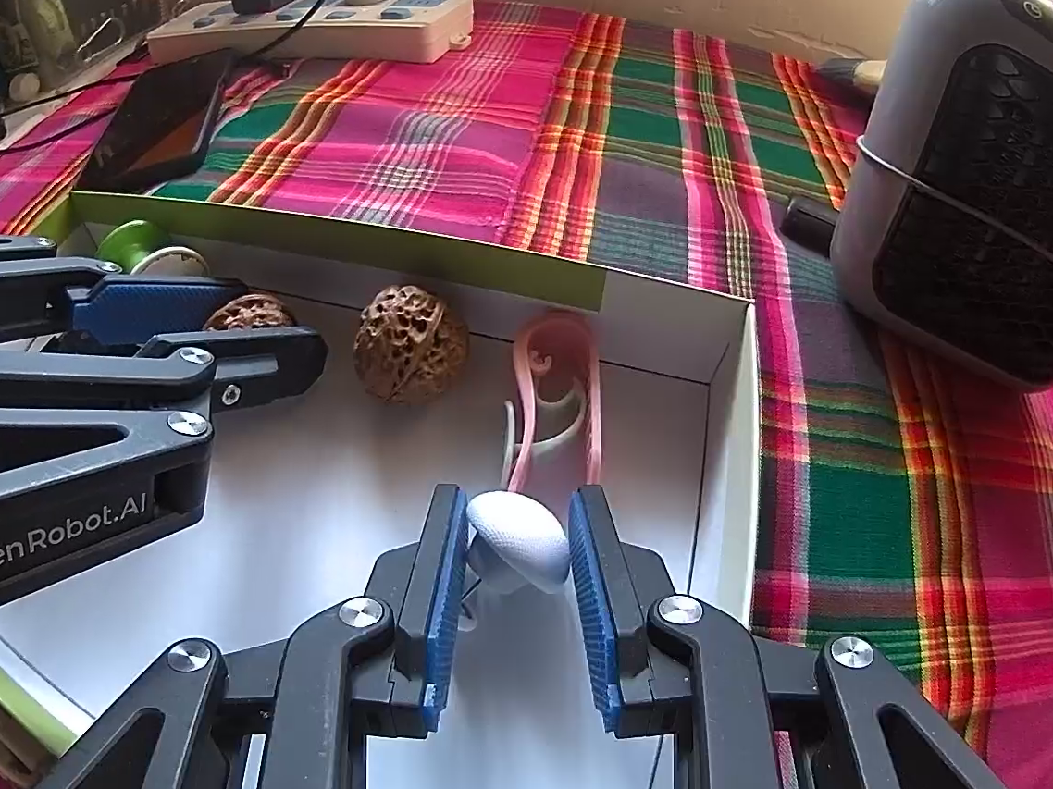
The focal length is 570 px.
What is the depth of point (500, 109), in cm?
26.4
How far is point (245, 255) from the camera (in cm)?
16.5
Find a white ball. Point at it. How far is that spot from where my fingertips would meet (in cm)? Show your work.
Where the fingertips would meet: pixel (517, 516), depth ≈ 12.9 cm
White ball: pixel (524, 534), depth ≈ 10.7 cm
Forward = object depth − fingertip depth = 10.7 − 12.9 = -2.2 cm
Right of the fingertips ≈ 0.1 cm
Down from the fingertips ≈ -0.3 cm
Distance = √(forward² + right² + down²) = √((-2.2)² + 0.1² + (-0.3)²) = 2.2 cm
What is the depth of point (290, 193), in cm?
21.4
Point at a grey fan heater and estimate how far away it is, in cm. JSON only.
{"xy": [981, 171], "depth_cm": 11.6}
